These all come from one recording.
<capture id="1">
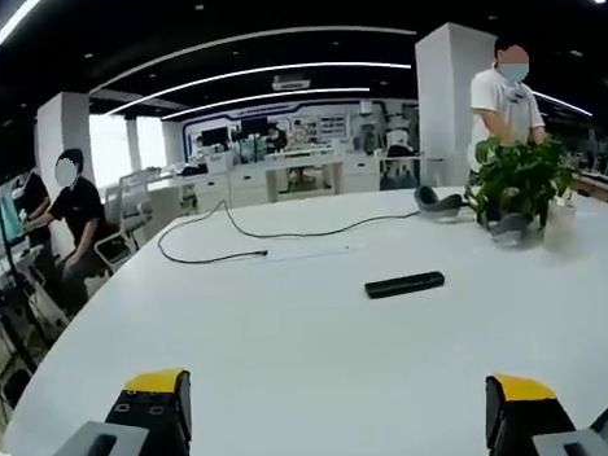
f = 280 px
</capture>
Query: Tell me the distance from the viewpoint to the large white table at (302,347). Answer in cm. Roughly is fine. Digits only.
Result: 36
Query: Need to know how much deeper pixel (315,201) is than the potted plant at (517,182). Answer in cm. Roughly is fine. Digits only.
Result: 57
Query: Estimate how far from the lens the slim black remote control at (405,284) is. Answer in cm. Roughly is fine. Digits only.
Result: 46
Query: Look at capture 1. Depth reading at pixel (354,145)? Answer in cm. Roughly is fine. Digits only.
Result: 329
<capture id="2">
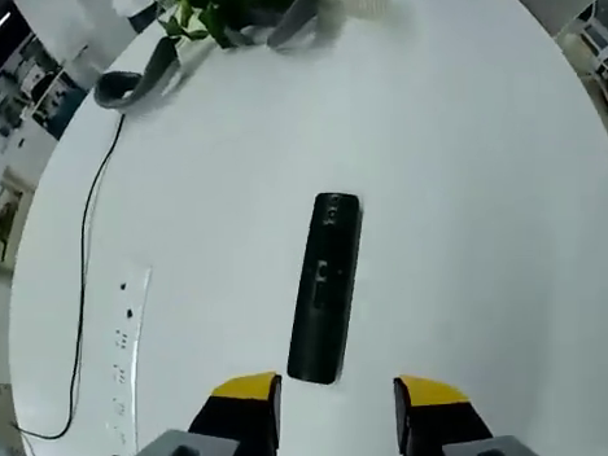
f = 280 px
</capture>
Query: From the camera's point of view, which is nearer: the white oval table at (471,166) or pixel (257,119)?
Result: white oval table at (471,166)
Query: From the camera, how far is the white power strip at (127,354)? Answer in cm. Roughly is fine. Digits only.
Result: 24
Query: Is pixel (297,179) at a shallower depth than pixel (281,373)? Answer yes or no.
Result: no
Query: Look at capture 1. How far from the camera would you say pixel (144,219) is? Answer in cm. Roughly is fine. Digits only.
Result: 221
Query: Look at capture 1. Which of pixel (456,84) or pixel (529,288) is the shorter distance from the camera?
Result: pixel (529,288)
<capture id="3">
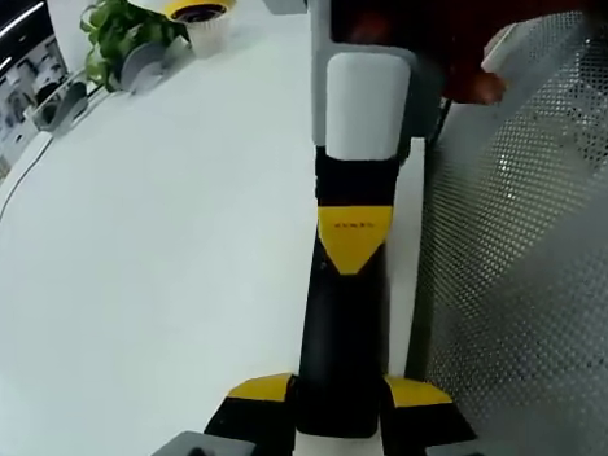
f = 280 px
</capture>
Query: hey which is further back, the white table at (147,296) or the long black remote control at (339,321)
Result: white table
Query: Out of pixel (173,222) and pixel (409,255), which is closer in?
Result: pixel (409,255)
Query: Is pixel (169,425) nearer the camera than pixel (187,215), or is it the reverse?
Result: pixel (169,425)
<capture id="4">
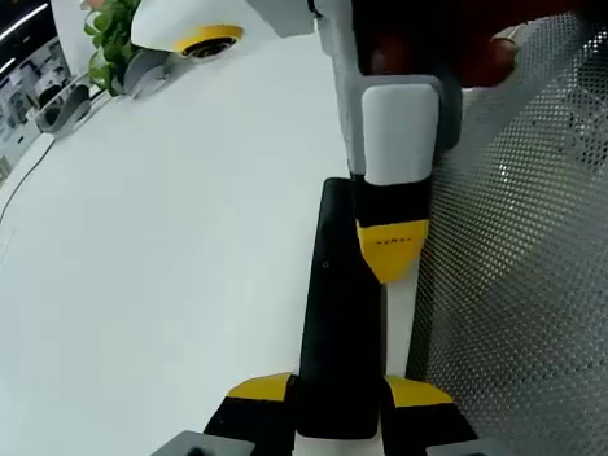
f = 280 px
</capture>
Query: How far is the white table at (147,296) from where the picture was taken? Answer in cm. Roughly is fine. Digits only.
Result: 16
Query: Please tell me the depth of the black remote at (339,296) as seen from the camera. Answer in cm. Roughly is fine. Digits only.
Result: 13
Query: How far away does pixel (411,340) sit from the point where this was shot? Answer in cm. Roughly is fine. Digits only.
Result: 13
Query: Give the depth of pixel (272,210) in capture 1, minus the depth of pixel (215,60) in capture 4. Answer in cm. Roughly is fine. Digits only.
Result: 63
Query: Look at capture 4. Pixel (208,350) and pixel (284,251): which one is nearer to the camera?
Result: pixel (208,350)
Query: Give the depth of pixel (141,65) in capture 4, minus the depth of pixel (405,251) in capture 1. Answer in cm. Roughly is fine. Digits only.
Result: -23
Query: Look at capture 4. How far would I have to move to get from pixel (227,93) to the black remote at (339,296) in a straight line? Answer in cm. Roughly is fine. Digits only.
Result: 32
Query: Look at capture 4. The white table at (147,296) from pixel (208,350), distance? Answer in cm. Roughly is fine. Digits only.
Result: 6
